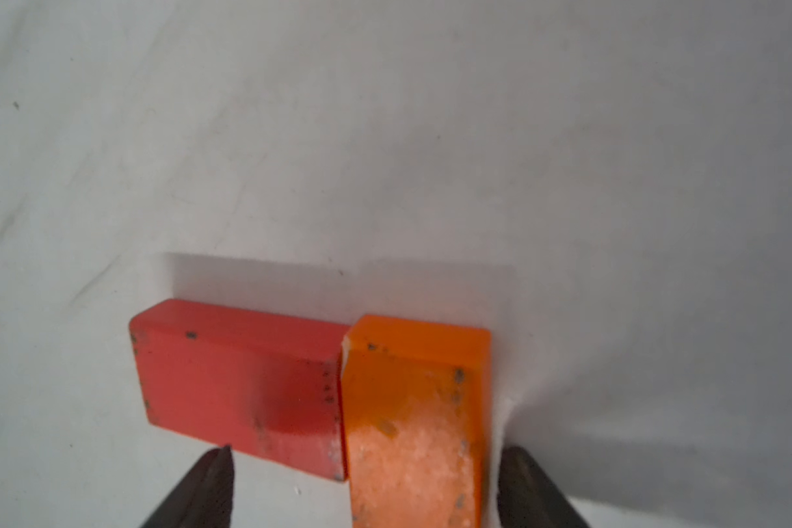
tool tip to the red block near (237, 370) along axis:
0.013 meters
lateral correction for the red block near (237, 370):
Left
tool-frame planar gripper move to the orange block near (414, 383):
Right by 0.008 meters, up by 0.026 meters
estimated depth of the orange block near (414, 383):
0.082 meters
